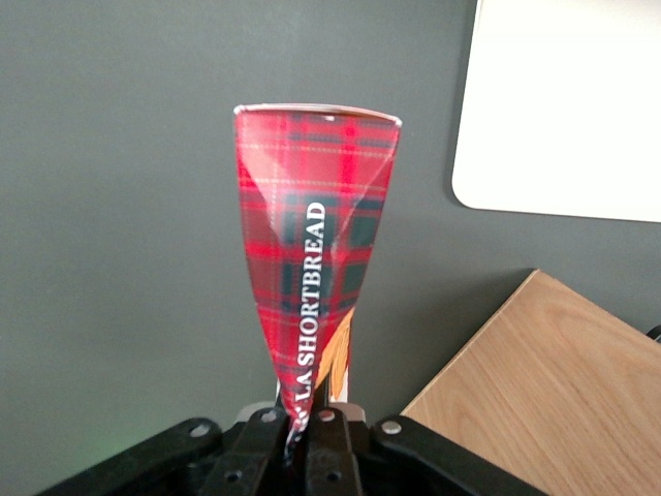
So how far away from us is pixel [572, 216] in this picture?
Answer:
507mm
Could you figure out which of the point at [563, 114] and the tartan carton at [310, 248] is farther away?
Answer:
The point at [563, 114]
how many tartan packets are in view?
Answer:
There's one tartan packet.
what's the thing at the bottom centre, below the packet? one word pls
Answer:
Gripper
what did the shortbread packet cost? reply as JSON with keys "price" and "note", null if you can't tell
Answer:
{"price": null, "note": "can't tell the price from the photo"}
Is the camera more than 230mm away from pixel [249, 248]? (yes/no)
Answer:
No
